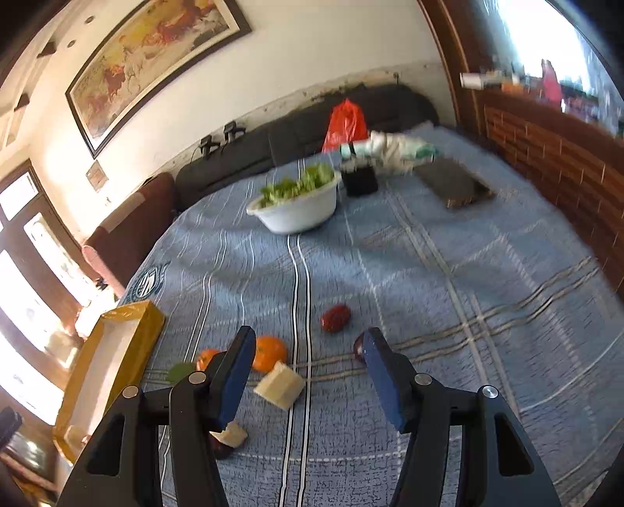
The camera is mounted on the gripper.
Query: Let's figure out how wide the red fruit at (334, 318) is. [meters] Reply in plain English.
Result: The physical width of the red fruit at (334, 318) comes out to 0.032 meters.
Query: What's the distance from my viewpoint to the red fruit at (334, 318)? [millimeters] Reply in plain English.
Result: The red fruit at (334, 318) lies at roughly 215 millimeters from the camera.
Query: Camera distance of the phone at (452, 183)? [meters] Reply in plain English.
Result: In this image, the depth of the phone at (452, 183) is roughly 0.290 meters.
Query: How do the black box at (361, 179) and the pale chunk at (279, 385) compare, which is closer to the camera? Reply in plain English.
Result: The nearer to the camera, of the black box at (361, 179) and the pale chunk at (279, 385), is the pale chunk.
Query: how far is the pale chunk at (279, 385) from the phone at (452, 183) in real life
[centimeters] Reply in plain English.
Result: The Euclidean distance from the phone at (452, 183) to the pale chunk at (279, 385) measures 34.1 centimeters.
